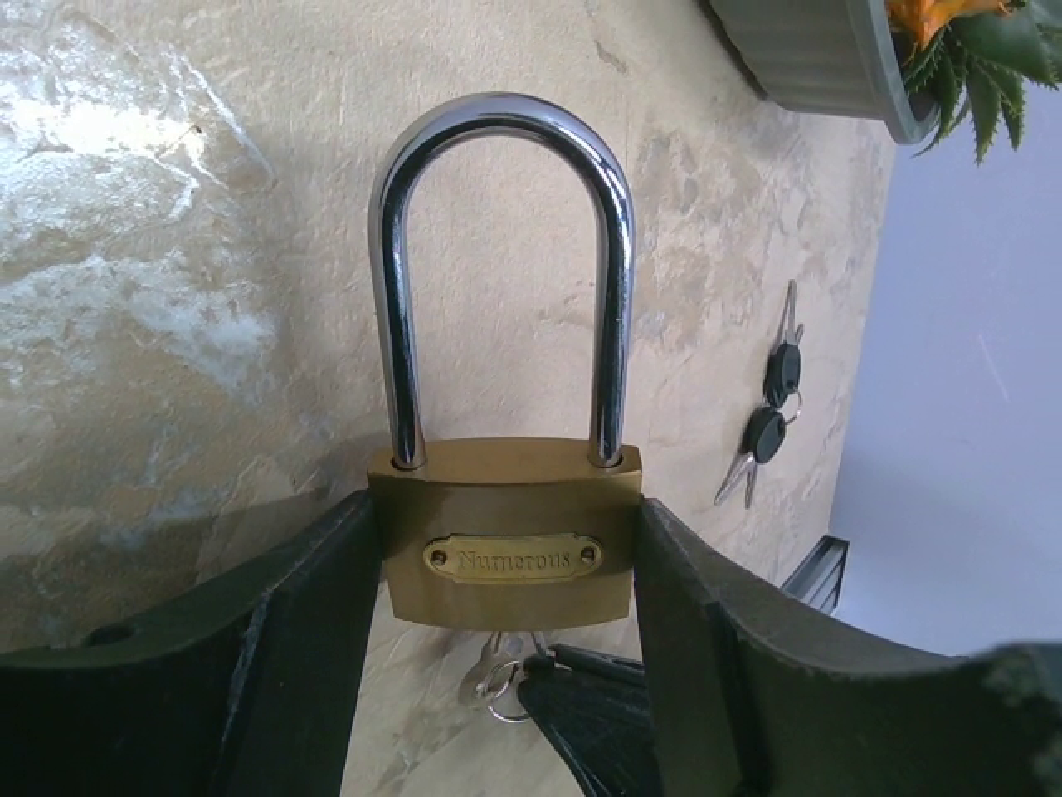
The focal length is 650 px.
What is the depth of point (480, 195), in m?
0.163
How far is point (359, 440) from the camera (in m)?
0.149
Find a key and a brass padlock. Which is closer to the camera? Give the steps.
Key: pixel (784, 364), depth ≈ 35.9 cm
Brass padlock: pixel (506, 532), depth ≈ 13.5 cm
Compare the depths: 13.5 < 35.9
Answer: brass padlock
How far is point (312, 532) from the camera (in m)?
0.116
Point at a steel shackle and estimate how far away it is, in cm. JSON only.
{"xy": [470, 117], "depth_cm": 9.7}
